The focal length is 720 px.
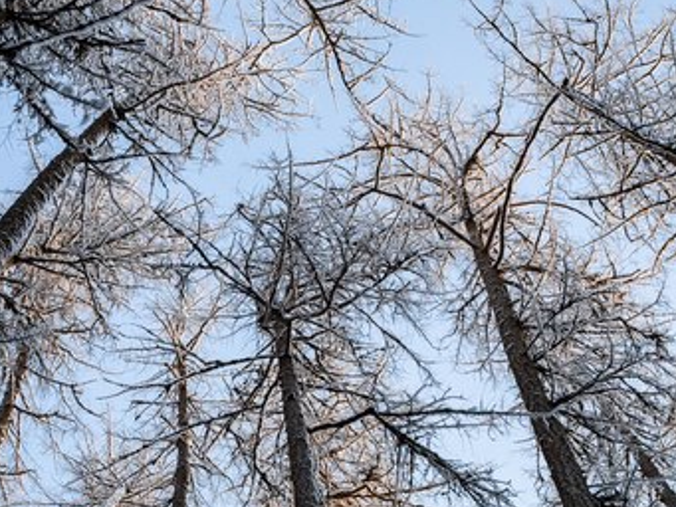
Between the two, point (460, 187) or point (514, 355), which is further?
point (460, 187)

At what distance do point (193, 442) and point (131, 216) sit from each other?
139 inches

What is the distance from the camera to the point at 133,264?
7476 millimetres

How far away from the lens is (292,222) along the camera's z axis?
238 inches

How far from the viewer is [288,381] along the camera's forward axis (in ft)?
20.5

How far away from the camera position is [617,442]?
6.22 meters

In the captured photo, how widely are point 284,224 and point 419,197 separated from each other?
369 cm

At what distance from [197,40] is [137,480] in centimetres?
592

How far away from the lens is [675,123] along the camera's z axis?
6.92m

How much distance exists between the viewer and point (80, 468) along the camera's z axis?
26.3 ft

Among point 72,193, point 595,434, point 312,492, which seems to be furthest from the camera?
point 72,193

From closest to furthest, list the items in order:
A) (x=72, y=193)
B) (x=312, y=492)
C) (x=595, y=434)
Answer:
(x=312, y=492)
(x=595, y=434)
(x=72, y=193)

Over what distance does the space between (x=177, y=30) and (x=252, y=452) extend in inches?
211

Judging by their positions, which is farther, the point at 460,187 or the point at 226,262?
the point at 460,187

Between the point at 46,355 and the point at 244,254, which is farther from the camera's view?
the point at 46,355

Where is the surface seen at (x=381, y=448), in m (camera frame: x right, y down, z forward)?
(0.48, 2.23, 8.24)

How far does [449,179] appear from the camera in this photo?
891 centimetres

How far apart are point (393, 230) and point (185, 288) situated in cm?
205

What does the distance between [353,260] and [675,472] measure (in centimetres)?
286

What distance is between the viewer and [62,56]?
5103mm

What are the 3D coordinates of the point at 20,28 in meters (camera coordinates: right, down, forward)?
(-2.22, -1.57, 4.87)

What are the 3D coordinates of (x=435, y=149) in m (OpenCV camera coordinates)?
(1.17, -1.27, 9.04)

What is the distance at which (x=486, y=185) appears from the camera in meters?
9.68
